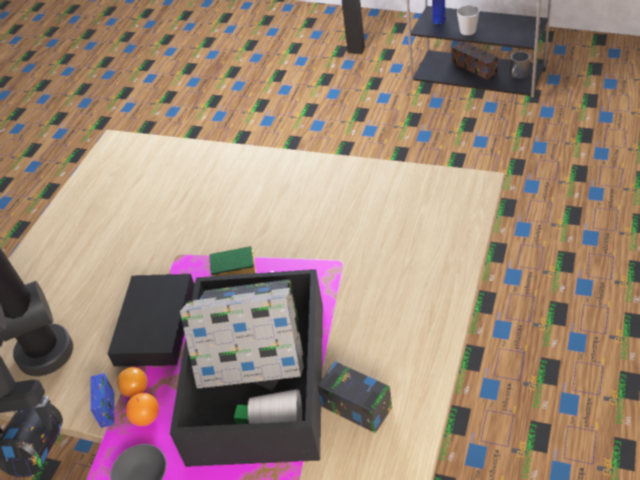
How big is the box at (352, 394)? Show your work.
Real size ≈ 14.2 cm
Endpoints: (322, 379), (388, 412)
Size in pixels = √((388 - 322)² + (412 - 379)²) = 74 px
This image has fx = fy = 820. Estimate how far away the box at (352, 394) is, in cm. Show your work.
Distance = focal length · real size / size in pixels = 820 · 14.2 / 74 = 157.4 cm
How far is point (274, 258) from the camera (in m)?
1.920
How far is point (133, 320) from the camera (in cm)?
177.5
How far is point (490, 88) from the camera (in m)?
3.290
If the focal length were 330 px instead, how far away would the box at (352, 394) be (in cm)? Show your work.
Distance = focal length · real size / size in pixels = 330 · 14.2 / 74 = 63.3 cm
